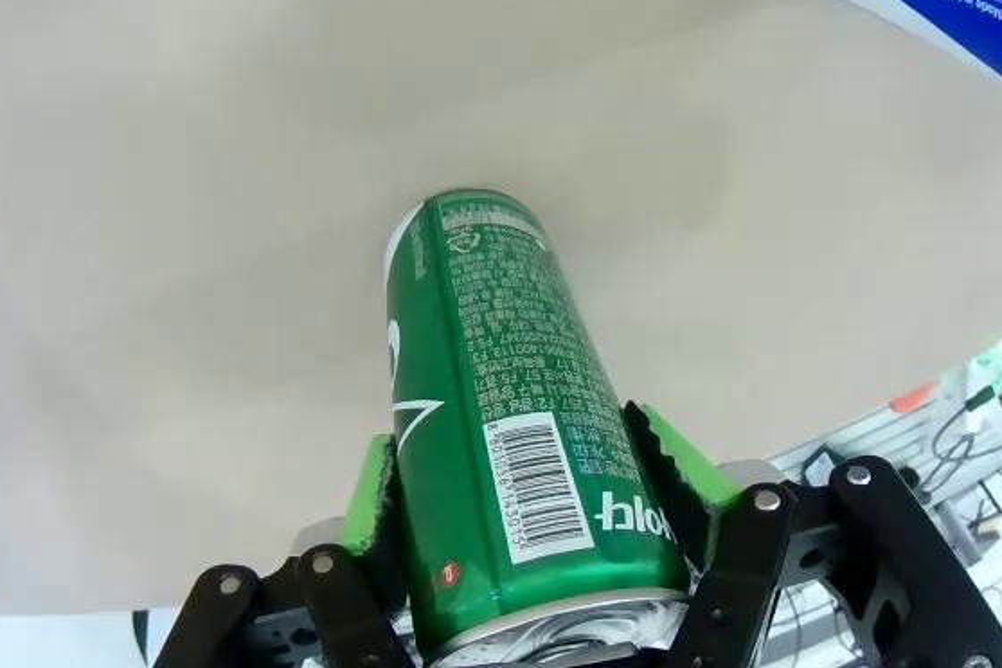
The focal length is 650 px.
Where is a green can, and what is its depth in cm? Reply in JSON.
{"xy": [542, 550], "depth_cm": 9.0}
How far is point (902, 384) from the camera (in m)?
0.288
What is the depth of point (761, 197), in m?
0.212
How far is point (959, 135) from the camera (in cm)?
20.4
